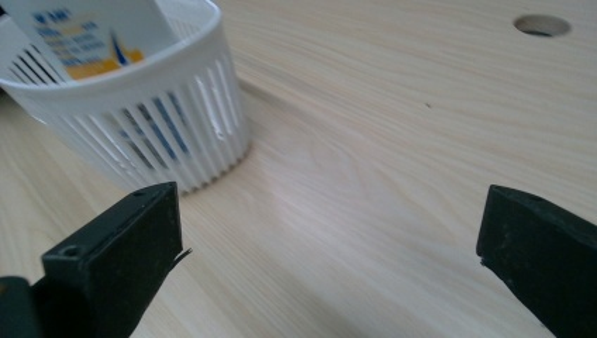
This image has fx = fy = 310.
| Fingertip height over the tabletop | 8.0 cm. |
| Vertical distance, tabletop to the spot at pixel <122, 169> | 4.1 cm. |
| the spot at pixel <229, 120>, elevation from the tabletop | 4.5 cm. |
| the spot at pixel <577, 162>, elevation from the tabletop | 0.0 cm. |
